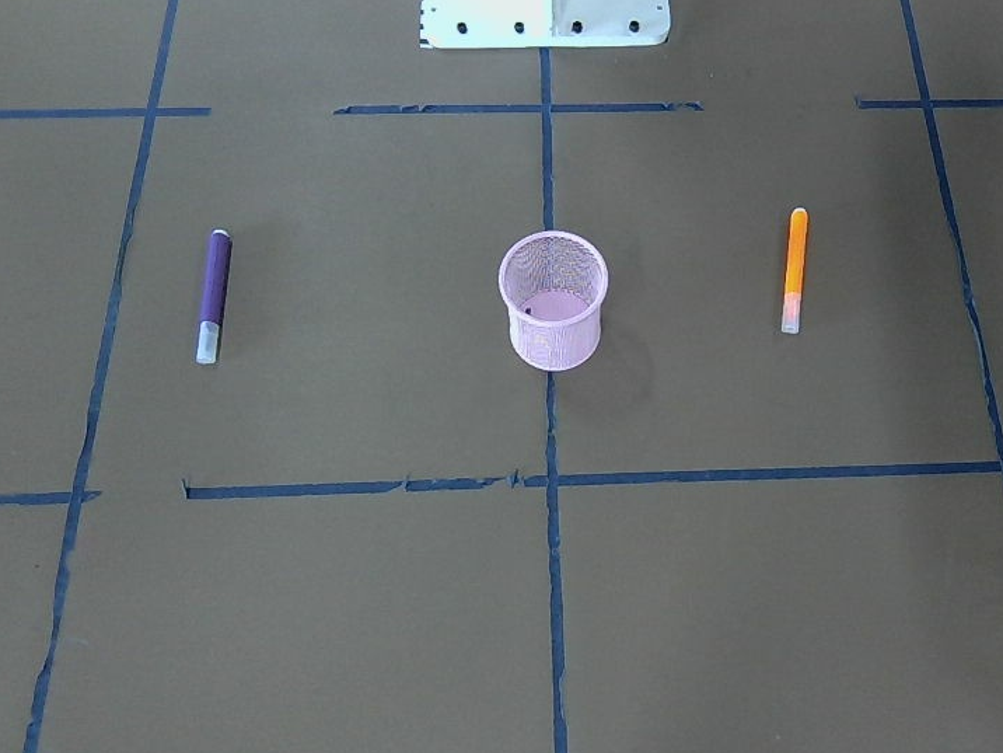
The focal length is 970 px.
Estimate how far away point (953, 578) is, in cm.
81.5
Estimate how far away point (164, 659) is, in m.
0.760
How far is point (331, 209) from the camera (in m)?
0.933
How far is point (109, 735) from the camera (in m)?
0.742
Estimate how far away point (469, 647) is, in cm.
77.7
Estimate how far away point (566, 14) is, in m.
1.024
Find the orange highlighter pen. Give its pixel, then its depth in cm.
(796, 271), 92.0 cm
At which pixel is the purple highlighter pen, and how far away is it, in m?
(219, 255), 0.899 m
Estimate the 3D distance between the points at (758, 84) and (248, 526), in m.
0.662
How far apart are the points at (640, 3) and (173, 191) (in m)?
0.519
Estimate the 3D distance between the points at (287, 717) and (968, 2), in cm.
99.2
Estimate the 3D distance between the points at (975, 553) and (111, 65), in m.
0.972
